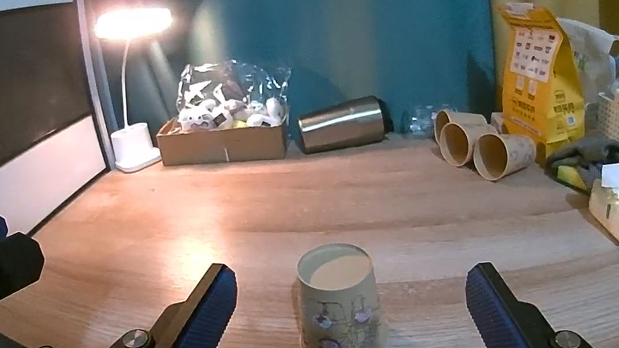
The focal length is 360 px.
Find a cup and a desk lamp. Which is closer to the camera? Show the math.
Cup: at (344, 333), depth: about 22.8 cm
Desk lamp: at (125, 24), depth: about 51.1 cm
Compare the depths: 22.8 < 51.1
Closer to the camera: cup
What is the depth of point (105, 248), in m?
0.387
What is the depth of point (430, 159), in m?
0.597
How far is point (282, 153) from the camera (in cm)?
63.8
